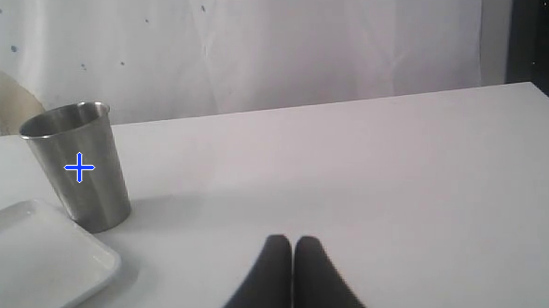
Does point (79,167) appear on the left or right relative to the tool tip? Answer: left
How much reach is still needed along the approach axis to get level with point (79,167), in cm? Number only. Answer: 32.9
